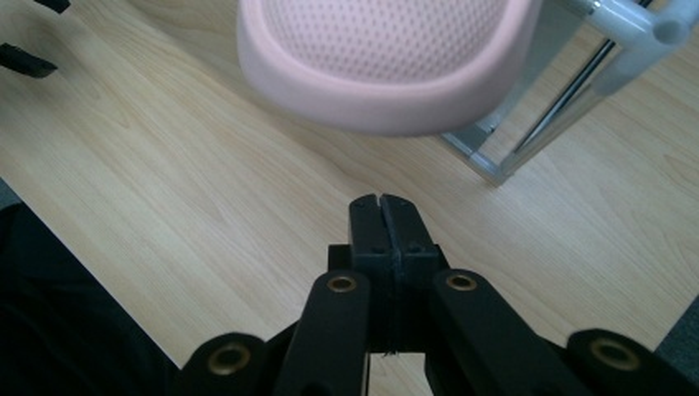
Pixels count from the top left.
From where the camera stands, is the spot at x=300, y=210 or the spot at x=487, y=302 closer?
the spot at x=487, y=302
From the spot at x=119, y=42, how far is the spot at x=157, y=51 (cm)? A rough figure will do.
~5 cm
How far are the spot at x=18, y=311 and the spot at x=300, y=210 from each other (cm)? A rough figure will do.
~32 cm
Does the spot at x=119, y=42 sit beyond the 20 cm mark from the camera? True or false?
true
